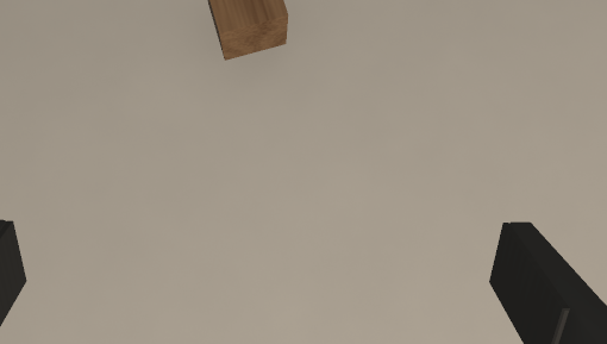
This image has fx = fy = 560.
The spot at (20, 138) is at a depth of 287 millimeters.
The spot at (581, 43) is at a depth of 316 millimeters.
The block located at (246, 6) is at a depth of 270 millimeters.
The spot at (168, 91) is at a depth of 296 millimeters.
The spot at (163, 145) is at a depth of 291 millimeters.
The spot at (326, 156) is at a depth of 295 millimeters.
